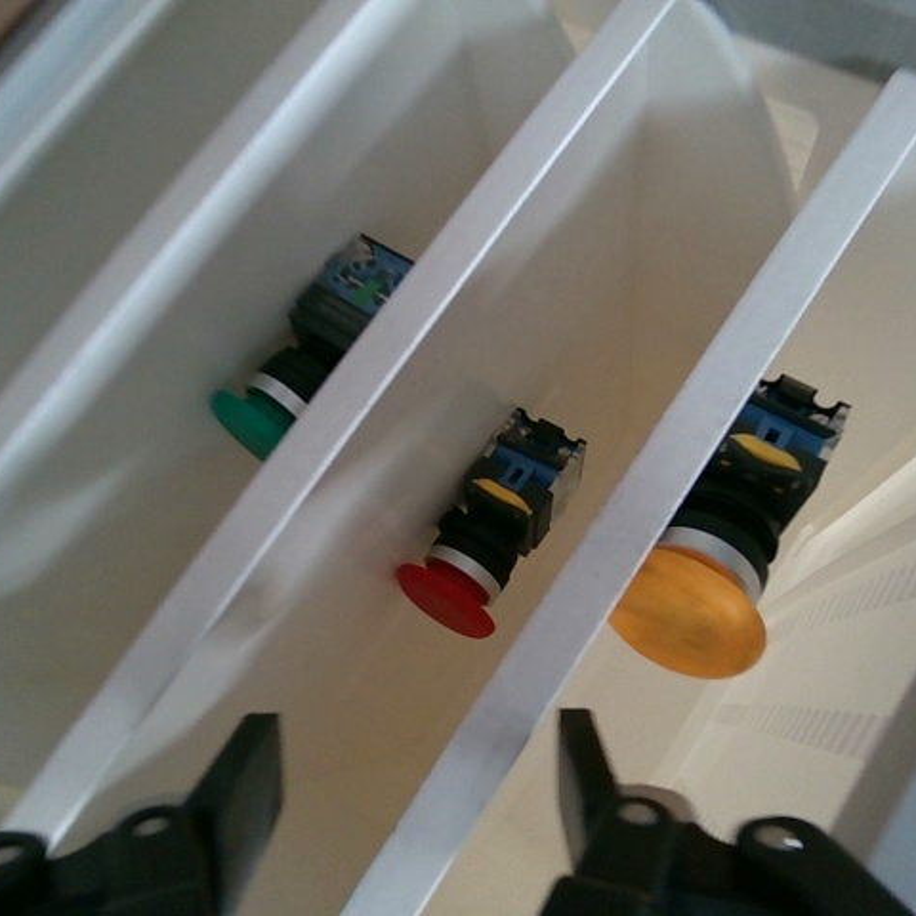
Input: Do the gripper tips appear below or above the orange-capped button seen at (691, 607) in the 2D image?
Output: below
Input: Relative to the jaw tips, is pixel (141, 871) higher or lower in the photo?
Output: lower
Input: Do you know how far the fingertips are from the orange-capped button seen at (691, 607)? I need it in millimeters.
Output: 67 millimeters
